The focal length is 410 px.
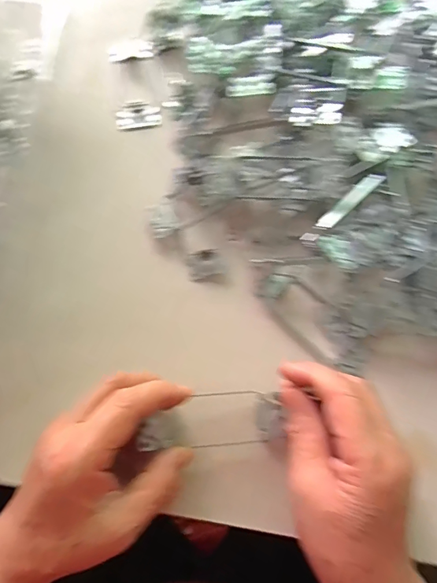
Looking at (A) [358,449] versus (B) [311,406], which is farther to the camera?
(B) [311,406]

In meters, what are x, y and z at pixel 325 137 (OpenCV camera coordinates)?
(0.090, -0.129, 0.348)

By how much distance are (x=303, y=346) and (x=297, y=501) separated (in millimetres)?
118

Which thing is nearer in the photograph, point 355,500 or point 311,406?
point 355,500

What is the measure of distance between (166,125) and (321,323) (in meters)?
0.234

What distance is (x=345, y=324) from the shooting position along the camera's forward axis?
0.325m

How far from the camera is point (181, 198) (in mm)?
359

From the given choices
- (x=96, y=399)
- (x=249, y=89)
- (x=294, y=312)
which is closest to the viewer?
(x=96, y=399)

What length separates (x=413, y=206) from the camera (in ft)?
1.074

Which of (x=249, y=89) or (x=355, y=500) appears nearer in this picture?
(x=355, y=500)

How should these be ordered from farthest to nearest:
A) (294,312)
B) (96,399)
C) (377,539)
(294,312)
(96,399)
(377,539)

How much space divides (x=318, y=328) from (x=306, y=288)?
3.3 cm

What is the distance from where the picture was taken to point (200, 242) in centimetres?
34.9

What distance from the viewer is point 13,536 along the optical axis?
0.244 metres

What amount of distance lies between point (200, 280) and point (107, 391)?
12.3 cm

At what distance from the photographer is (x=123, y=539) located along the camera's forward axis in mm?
245

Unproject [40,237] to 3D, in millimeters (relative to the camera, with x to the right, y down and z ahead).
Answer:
(-151, -46, 350)

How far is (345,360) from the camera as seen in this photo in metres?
0.322

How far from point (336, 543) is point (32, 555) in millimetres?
173

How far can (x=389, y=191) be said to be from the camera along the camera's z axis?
33.6 cm

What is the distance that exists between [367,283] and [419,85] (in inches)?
7.72

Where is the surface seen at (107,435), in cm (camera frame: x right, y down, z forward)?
(-6.7, 8.6, 24.7)

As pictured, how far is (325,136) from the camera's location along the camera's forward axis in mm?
348
